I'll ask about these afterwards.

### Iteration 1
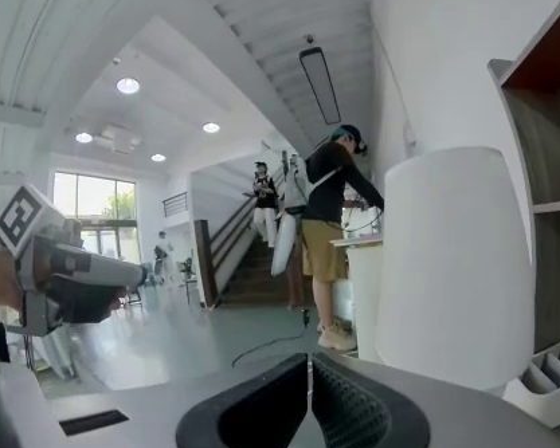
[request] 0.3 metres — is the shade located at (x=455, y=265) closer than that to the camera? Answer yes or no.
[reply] yes
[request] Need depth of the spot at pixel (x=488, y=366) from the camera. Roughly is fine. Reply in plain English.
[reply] The distance between the lens and the spot at pixel (x=488, y=366) is 0.07 metres.
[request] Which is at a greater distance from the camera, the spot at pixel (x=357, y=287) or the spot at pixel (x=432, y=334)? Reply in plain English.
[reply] Between the spot at pixel (x=432, y=334) and the spot at pixel (x=357, y=287), the one that lies farther from the camera is the spot at pixel (x=357, y=287).

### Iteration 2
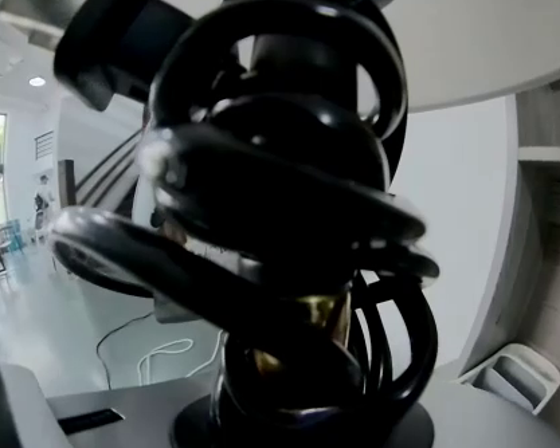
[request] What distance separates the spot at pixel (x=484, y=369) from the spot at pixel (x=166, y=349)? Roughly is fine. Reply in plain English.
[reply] From the spot at pixel (x=484, y=369) to the spot at pixel (x=166, y=349) it is 1.23 metres.
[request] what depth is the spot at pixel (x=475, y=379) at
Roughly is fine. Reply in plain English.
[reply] The distance between the lens and the spot at pixel (x=475, y=379) is 0.14 metres.
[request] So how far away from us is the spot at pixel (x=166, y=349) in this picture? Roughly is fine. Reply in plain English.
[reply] Seen from the camera, the spot at pixel (x=166, y=349) lies at a depth of 0.89 metres.
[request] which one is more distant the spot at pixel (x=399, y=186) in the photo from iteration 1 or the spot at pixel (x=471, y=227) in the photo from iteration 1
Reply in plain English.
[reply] Depth comparison of the spot at pixel (x=399, y=186) in the photo from iteration 1 and the spot at pixel (x=471, y=227) in the photo from iteration 1: the farther is the spot at pixel (x=399, y=186) in the photo from iteration 1.
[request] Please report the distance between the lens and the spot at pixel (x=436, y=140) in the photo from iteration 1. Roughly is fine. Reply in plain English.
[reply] The spot at pixel (x=436, y=140) in the photo from iteration 1 appears at a camera distance of 0.77 metres.
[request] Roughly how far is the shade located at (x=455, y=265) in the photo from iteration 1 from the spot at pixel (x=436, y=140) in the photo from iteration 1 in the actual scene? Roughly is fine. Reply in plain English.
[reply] Between the shade located at (x=455, y=265) in the photo from iteration 1 and the spot at pixel (x=436, y=140) in the photo from iteration 1, the distance is 1.01 metres.
